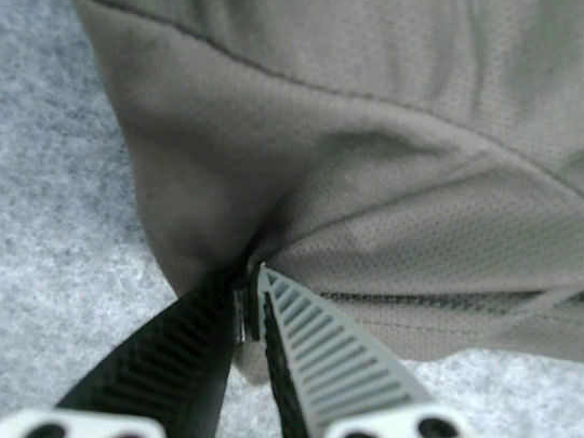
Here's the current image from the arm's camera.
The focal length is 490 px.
Which is the more distant of the point at (185, 405) and the point at (324, 263)? Format: JSON
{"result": "point at (324, 263)"}
Depth reading at the point at (445, 106), in centimetres? Format: JSON
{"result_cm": 11.3}
Quick check: how far is the point at (36, 25) from the point at (24, 78), in centimetres? Format: JSON
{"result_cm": 1.2}
depth of the point at (180, 3)
Report lengths in centimetres. Format: JSON
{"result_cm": 10.1}
Report the point-to-point distance between the point at (474, 236) and the point at (180, 3). Report lengths in centimetres. Format: JSON
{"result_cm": 8.5}
The point at (36, 25) — depth, in centimetres? Format: JSON
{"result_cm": 9.9}
